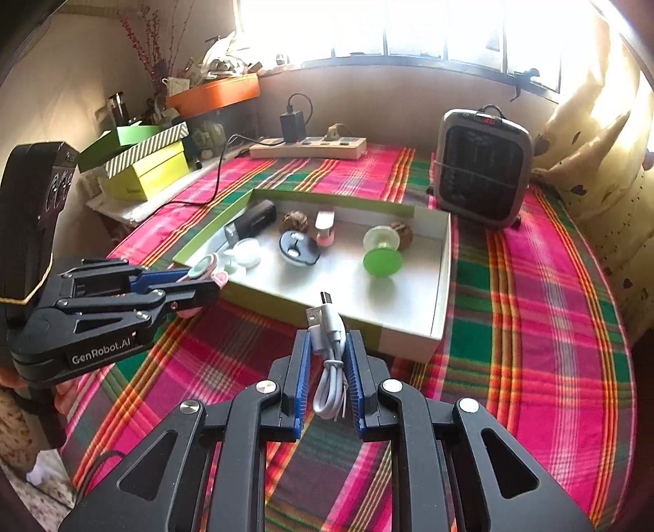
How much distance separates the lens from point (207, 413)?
2.65 inches

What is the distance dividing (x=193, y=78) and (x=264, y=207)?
51.6 cm

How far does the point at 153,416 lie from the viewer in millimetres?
141

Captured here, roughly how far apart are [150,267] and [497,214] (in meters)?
0.435

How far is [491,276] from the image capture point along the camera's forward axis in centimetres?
20.9

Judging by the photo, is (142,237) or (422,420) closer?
(422,420)

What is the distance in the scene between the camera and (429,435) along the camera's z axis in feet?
0.179

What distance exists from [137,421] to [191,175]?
548mm

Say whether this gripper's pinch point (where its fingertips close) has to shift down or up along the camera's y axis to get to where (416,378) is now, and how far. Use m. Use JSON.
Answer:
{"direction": "down", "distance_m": 0.035}

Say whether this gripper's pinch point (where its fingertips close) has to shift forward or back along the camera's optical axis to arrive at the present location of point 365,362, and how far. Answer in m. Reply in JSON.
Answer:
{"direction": "back", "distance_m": 0.037}

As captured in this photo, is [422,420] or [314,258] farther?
[314,258]

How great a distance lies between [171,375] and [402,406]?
18.5 cm

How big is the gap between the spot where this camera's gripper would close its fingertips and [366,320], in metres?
0.032

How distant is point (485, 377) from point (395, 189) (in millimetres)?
279

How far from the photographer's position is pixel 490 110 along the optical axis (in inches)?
14.26

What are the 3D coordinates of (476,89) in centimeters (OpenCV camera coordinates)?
(32.0, -39.0, 35.1)

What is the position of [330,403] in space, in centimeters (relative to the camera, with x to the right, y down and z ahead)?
(0.2, 5.9, 10.4)

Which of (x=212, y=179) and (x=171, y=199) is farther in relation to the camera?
(x=212, y=179)

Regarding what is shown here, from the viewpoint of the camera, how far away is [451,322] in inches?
7.13

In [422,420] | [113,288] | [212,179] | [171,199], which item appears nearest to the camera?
[422,420]

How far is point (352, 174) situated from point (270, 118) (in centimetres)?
43.8

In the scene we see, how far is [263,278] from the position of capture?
0.768 feet

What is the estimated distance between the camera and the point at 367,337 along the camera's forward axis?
16.1cm

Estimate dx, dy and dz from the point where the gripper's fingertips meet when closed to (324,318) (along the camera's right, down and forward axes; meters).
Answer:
(-0.001, -0.015, -0.008)

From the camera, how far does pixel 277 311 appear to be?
0.186 meters

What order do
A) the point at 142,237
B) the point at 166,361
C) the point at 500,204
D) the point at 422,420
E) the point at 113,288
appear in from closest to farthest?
1. the point at 422,420
2. the point at 113,288
3. the point at 166,361
4. the point at 500,204
5. the point at 142,237

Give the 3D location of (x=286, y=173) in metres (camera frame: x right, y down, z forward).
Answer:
(-0.068, -0.179, 0.418)
